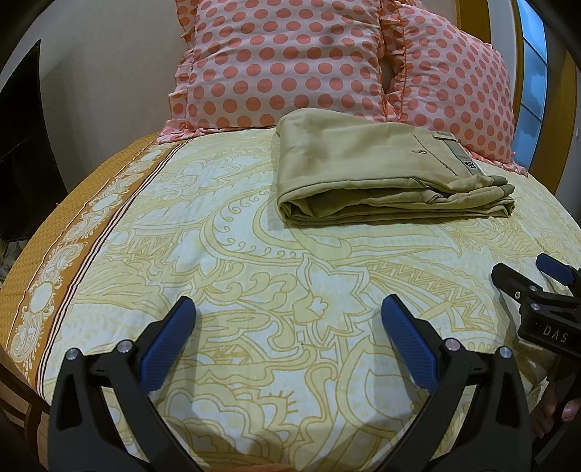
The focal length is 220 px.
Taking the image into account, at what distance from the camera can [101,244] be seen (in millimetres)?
144

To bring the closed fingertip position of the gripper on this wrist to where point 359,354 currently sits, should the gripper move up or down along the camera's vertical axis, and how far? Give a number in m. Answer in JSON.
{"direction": "down", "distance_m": 0.020}

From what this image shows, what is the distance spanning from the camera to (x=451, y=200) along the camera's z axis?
0.162 metres

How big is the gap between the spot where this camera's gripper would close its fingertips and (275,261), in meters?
0.023

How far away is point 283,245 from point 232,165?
0.494 ft

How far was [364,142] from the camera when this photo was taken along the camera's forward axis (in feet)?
0.826

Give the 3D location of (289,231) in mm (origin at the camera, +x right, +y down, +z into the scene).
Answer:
(0, -5, 156)

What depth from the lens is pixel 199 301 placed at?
4.42 inches

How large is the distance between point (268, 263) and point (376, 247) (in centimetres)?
7.5

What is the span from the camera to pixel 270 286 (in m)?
0.122

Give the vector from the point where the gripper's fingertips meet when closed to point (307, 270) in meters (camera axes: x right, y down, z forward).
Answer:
(0.011, -0.015, 0.000)

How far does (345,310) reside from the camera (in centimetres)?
11.0

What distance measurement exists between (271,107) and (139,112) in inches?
16.41

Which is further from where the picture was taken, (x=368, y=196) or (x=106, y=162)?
(x=106, y=162)

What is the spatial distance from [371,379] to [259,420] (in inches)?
2.06

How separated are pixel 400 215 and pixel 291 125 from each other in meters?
0.159

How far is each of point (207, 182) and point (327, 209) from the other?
0.442 feet

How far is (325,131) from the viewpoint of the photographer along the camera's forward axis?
25.9 cm

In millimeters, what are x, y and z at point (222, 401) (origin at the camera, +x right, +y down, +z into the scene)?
(-29, 70, 74)

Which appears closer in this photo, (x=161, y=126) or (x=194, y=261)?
(x=194, y=261)

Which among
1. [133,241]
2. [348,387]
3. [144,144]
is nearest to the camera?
[348,387]

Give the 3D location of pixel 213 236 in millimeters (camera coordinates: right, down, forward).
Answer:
(-54, -1, 153)

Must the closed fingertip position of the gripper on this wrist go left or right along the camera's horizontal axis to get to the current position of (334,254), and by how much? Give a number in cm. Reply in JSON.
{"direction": "right", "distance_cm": 2.9}

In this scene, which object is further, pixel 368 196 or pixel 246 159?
pixel 246 159

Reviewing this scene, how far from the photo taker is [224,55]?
312 mm

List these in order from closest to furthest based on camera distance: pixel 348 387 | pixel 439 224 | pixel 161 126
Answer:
pixel 348 387
pixel 439 224
pixel 161 126

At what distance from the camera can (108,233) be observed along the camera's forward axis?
0.156 m
